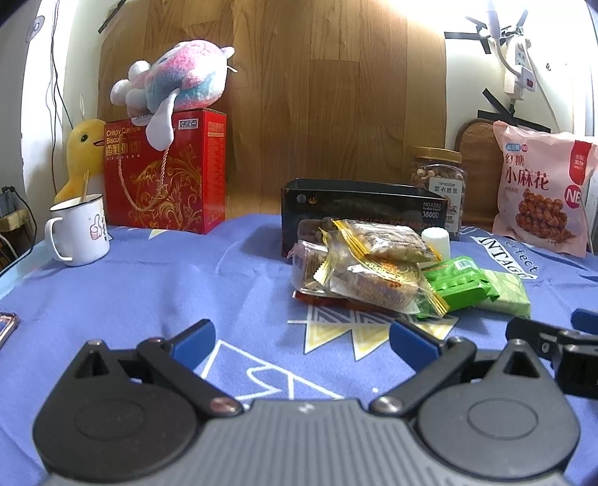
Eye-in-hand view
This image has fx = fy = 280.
distance camera to pixel (342, 200) ... 31.0 centimeters
point-to-point distance pixel (366, 280)–pixel (198, 101) ... 36.6 centimeters
Distance (pixel (335, 184), pixel (342, 200)) ... 11.6 centimeters
pixel (210, 288) or pixel (358, 299) in front ... pixel (358, 299)
distance from camera to pixel (198, 101) ... 35.9 centimeters
pixel (212, 172) camera distance ... 41.5 centimeters
depth to pixel (335, 184) ... 41.7 centimeters
pixel (366, 280) depth from viewpoint ... 21.1 centimeters
